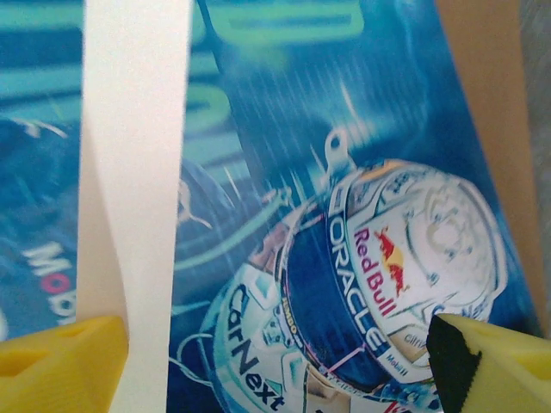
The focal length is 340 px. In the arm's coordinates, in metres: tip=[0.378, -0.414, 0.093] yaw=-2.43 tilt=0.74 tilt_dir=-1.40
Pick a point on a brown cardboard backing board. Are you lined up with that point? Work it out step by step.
Brown cardboard backing board: pixel (483, 29)
Spot straight below the gripper: (212, 306)
Gap right in the image ≈ 0.212 m
Gap up in the image ≈ 0.200 m
Image right, in the arm's axes = (cos(yaw), sin(yaw)) = (cos(-2.43), sin(-2.43)) = (-0.757, -0.653)
Image up, in the arm's axes = (-sin(yaw), cos(yaw)) = (0.653, -0.757)
Move = gap right × image right + gap up × image up = 0.212 × (-0.757, -0.653) + 0.200 × (0.653, -0.757) = (-0.030, -0.290) m
New position = tip + move = (0.378, -0.414) + (-0.030, -0.290) = (0.348, -0.704) m
Length of the move = √((-0.030)² + (-0.290)²) = 0.292 m
Lined up (within 0.02 m)? 0.292 ≥ 0.02, so no
